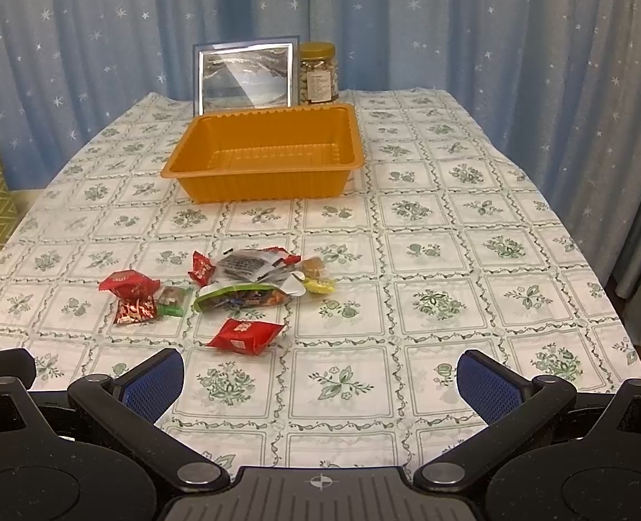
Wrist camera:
| camera-to-point (211, 185) distance | 549 millimetres |
| measured depth of point (321, 242) | 499 millimetres |
| line length point (34, 61) to point (162, 321) | 1011 millimetres |
| true distance point (321, 242) to point (211, 185) | 176 millimetres |
